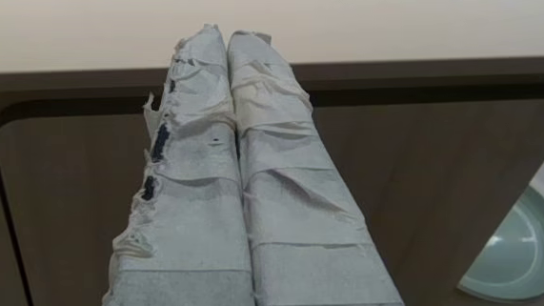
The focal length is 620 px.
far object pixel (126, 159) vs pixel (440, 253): Pixel (440, 253).
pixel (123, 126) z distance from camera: 0.39 m.
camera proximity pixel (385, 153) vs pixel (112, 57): Pixel (112, 57).
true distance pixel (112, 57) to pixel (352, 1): 0.17 m.
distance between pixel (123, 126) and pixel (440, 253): 0.33 m.
